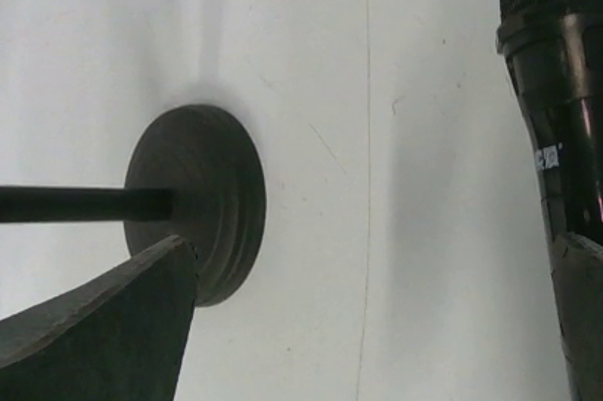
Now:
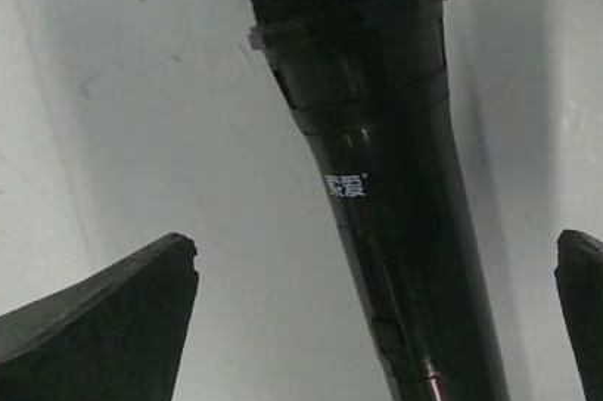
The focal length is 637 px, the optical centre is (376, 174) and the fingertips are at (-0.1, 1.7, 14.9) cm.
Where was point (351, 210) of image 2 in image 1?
[551, 182]
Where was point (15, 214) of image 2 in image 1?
[331, 198]
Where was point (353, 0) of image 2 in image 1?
out of view
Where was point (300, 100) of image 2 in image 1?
[521, 87]
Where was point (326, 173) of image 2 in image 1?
[535, 149]
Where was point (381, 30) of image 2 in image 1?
[582, 20]
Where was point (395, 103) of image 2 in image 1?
[592, 86]
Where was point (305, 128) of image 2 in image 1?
[524, 112]
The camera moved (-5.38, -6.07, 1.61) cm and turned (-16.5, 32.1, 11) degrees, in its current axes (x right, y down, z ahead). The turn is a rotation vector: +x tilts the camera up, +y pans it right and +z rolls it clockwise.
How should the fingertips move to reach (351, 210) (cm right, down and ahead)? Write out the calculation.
In image 1: (551, 182)
Lens distortion: small
With the camera's turn undone = (551, 182) rotated by (16.5, -32.1, -11) degrees = (163, -10)
Shift in y = -10 − 210 = -220 px
Pixels from centre = -10 − 174 = -184 px
Depth = (focal length × move down − pixels from centre × move ahead) ÷ shift = (637 × (-6.07) − (-184) × 1.61) ÷ (-220) = (-3866.59 − (-296.24)) ÷ (-220) = -3570.35 ÷ (-220) = 16.2 cm
Right of the camera = (x − centre x) × depth ÷ focal length = (351 − 376) × 16.2 ÷ 637 = -0.6 cm
Down from the camera = (y − centre y) × depth ÷ focal length = (210 − 174) × 16.2 ÷ 637 = 0.9 cm
Offset = (right, down, depth) − fingertips = (-0.6, 0.9, 16.2) − (-0.1, 1.7, 14.9) = (-0.5, -0.8, 1.3) cm
Between the fingers? maybe
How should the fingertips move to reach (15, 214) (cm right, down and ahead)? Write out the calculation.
In image 1: (331, 198)
Lens distortion: small
With the camera's turn undone = (331, 198) rotated by (16.5, -32.1, -11) degrees = (-112, 43)
Shift in y = 43 − 214 = -171 px
Pixels from centre = 43 − 174 = -131 px
Depth = (focal length × move down − pixels from centre × move ahead) ÷ shift = (637 × (-6.07) − (-131) × 1.61) ÷ (-171) = (-3866.59 − (-210.91)) ÷ (-171) = -3655.68 ÷ (-171) = 21.4 cm
Right of the camera ≈ -12.3 cm
Down from the camera ≈ 1.4 cm
Offset = (right, down, depth) − fingertips = (-12.3, 1.4, 21.4) − (-0.1, 1.7, 14.9) = (-12.2, -0.3, 6.5) cm
Between the fingers? no
